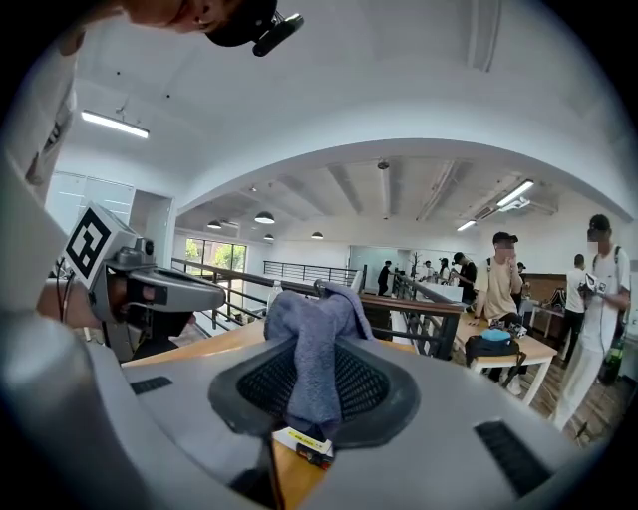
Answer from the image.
### Checking: how far is the cloth at (x=310, y=364) from the spot at pixel (x=294, y=327) in inches? Roughly is fine. Number only.
1

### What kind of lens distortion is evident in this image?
Wide-angle fisheye distortion

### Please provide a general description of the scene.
The view is from a gripper in a bright, white-walled indoor space with ceiling lights and dark railings. A bluish-grey fabric item is at the gripper in the foreground, and a second device bearing a black-and-white square marker is on the left. Several people are standing in the background, some of them near tables.

### I'd like the distance from the camera to the spot at pixel (x=270, y=298). In inches, please. Roughly is fine. Number only.
28

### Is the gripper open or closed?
The gripper appears to be closed on the fabric item.

### Looking at this photo, is the spot at pixel (x=294, y=327) farther from the camera than the spot at pixel (x=293, y=125)?
no

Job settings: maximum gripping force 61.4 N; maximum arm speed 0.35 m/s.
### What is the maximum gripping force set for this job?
61.4 N

